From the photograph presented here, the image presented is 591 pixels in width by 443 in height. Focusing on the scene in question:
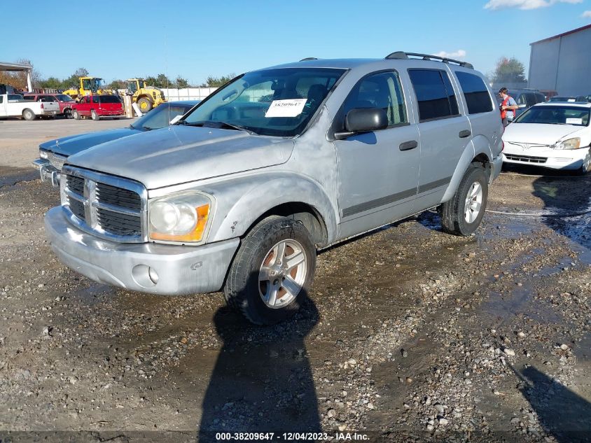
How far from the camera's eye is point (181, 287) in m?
2.97

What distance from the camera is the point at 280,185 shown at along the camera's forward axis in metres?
3.37

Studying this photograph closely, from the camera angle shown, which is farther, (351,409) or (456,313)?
(456,313)

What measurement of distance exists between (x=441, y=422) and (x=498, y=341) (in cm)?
108

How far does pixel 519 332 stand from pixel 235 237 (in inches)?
86.8

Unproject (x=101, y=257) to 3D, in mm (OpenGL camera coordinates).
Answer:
(-1247, -230, -3097)

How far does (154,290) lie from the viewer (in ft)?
9.88

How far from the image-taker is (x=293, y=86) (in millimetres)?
4160

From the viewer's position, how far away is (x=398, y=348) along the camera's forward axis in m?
3.34

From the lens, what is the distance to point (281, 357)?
10.6ft

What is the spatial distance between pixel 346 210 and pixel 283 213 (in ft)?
1.95

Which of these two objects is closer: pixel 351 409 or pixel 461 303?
pixel 351 409

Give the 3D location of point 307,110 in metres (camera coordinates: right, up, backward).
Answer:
(0.10, 0.89, -3.83)

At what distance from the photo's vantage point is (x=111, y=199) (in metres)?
3.21

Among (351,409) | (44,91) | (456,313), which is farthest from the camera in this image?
(44,91)

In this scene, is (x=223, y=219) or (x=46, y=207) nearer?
(x=223, y=219)

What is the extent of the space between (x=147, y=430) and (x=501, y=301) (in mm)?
2991

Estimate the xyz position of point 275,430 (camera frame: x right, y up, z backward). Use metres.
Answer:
(-0.11, -1.11, -2.55)

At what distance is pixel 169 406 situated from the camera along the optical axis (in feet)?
8.97

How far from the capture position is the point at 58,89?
5655cm

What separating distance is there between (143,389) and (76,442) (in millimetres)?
498

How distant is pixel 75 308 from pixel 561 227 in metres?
5.76

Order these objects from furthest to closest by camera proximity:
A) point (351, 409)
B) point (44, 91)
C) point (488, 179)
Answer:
point (44, 91) → point (488, 179) → point (351, 409)
